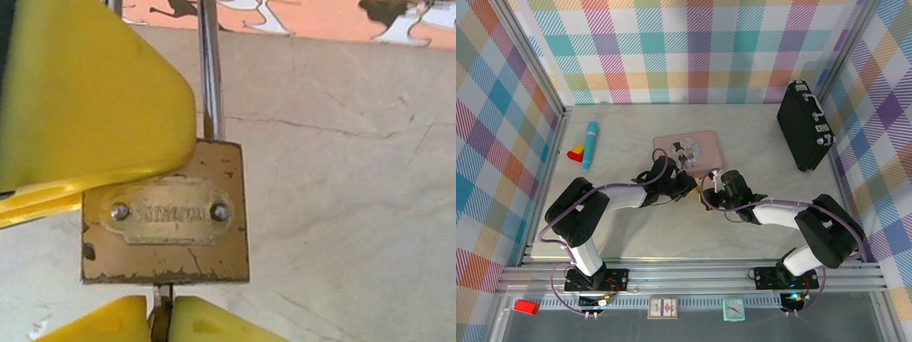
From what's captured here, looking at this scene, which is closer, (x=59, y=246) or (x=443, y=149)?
(x=443, y=149)

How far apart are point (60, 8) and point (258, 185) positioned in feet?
0.31

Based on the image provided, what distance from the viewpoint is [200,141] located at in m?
0.09

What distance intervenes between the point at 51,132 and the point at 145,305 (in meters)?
0.04

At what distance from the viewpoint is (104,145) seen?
0.07 m

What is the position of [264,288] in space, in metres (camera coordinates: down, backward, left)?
(0.032, -0.145, -0.010)

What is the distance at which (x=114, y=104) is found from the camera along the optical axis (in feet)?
0.25

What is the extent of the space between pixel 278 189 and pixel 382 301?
39 mm

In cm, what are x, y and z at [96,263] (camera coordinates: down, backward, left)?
(1.5, -8.2, 2.2)

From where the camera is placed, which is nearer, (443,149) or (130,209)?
(130,209)

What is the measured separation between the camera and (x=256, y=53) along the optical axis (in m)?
0.16

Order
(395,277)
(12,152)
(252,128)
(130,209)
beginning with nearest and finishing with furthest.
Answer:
1. (12,152)
2. (130,209)
3. (395,277)
4. (252,128)

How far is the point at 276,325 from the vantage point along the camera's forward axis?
0.463ft

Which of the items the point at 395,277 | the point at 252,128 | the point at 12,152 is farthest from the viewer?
the point at 252,128

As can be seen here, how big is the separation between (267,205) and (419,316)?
4.6 cm

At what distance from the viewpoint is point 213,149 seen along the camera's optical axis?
90 mm

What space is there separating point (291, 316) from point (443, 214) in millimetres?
46

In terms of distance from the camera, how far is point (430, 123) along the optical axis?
0.14 metres

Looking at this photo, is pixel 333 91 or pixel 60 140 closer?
pixel 60 140

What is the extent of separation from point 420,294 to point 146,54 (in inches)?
3.55

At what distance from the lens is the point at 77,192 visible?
8.2 cm

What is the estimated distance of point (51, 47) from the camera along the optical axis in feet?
0.22

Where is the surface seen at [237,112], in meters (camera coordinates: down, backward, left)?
(-0.019, -0.160, -0.003)
